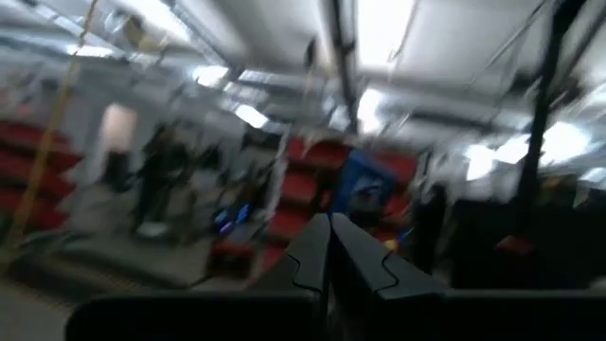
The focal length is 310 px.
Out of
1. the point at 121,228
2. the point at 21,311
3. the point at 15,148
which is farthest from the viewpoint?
the point at 121,228

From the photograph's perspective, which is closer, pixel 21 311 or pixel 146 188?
pixel 21 311

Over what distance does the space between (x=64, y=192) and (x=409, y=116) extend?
164.89 inches

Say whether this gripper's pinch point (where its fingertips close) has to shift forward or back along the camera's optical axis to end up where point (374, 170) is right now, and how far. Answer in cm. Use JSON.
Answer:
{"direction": "forward", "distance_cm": 142.8}

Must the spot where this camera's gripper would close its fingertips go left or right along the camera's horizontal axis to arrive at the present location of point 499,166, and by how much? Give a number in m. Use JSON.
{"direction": "right", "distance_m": 2.718}

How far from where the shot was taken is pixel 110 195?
4099 millimetres

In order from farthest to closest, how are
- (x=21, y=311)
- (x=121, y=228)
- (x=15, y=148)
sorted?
(x=121, y=228) → (x=15, y=148) → (x=21, y=311)

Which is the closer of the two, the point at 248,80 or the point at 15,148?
the point at 15,148

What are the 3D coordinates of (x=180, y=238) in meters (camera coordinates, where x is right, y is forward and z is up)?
(-1.726, 4.220, -0.893)

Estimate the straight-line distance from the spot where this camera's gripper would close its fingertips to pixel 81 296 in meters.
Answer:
3.064

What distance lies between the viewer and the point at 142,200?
13.697ft

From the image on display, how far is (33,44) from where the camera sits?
3.756 m

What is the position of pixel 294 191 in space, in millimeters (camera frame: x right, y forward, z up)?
(-91, 2673, -159)

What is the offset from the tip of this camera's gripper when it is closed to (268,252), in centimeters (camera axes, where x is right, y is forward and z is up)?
(-33.3, 257.1, -67.0)

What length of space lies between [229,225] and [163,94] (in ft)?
6.897

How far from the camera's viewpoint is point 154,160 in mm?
4263

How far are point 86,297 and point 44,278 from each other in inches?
19.49

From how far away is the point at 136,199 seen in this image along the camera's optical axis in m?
4.171

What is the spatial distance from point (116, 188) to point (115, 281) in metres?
1.751

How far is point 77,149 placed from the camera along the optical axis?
3.098m

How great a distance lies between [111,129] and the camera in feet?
13.590

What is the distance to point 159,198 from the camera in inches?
166.52

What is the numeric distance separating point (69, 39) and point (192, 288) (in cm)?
348.6

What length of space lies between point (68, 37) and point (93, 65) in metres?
0.421

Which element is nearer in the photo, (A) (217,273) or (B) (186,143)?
(A) (217,273)

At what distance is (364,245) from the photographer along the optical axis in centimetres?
7.7

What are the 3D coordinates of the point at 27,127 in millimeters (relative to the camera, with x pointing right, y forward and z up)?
(-2660, 2909, 442)
